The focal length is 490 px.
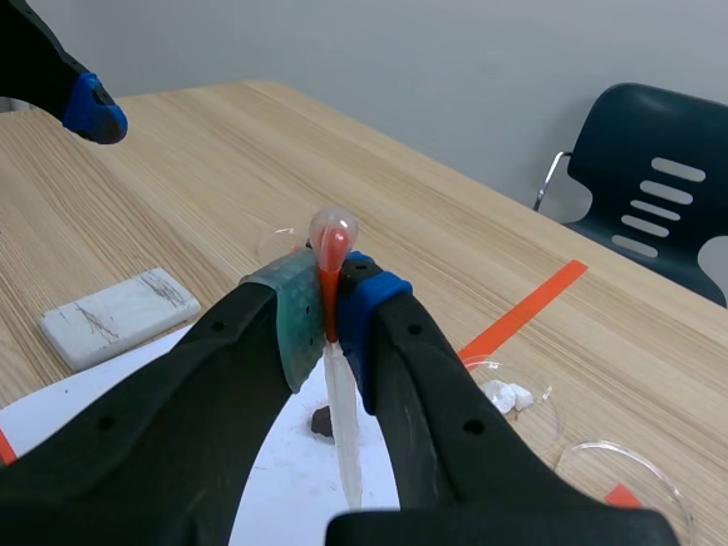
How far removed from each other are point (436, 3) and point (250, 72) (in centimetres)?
52.5

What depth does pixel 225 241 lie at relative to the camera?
49.9 cm

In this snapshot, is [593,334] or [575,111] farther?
[575,111]

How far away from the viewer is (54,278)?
1.396 ft

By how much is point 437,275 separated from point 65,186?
1.358 feet

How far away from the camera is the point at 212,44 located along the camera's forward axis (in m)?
1.291

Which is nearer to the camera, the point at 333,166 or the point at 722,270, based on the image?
the point at 333,166

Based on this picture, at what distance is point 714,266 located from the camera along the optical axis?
1.207m

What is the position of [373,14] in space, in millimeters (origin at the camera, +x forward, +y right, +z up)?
(1148, 22, 616)

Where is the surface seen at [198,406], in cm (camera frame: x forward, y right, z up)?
(7.6, -2.5, -2.0)

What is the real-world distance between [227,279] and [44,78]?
24.5 centimetres

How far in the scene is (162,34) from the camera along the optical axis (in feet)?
4.311

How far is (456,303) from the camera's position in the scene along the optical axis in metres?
0.476

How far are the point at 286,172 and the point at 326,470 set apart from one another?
1.358ft

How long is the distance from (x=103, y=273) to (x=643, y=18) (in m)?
1.123

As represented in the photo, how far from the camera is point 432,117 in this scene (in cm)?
125.9

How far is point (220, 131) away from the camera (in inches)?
27.82

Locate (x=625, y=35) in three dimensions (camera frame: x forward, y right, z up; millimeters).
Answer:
(1020, 564, 512)

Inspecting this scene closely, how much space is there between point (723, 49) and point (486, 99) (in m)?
0.497

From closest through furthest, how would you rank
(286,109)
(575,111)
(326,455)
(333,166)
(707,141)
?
(326,455)
(333,166)
(286,109)
(707,141)
(575,111)

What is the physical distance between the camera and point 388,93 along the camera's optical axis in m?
1.256

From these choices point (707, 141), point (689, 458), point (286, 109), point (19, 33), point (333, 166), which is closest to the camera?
point (19, 33)

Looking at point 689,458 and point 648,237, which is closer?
point 689,458
